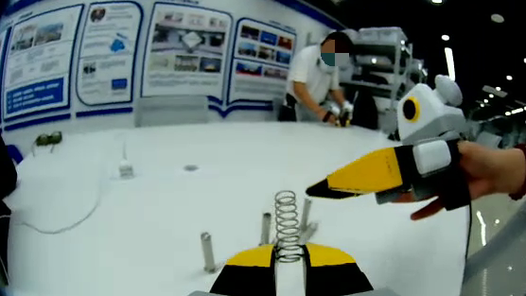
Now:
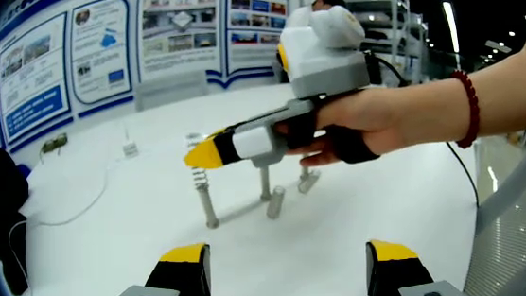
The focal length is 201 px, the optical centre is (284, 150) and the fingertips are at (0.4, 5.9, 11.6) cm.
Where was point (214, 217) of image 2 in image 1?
[212, 263]
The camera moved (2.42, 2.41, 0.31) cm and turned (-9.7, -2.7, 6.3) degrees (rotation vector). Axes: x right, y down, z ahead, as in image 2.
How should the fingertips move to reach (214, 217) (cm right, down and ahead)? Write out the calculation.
Same point in image 1: (212, 263)
Lens distortion: too large to triangulate
Depth ≈ 21.8 cm
Right of the camera ≈ -8.3 cm
Down from the camera ≈ 7.9 cm
From the fingertips = (right, down, depth) - fingertips = (-8.3, 7.9, 21.8) - (0.4, 5.9, 11.6) = (-8.7, 2.0, 10.2) cm
Is that point where the fingertips would close? no
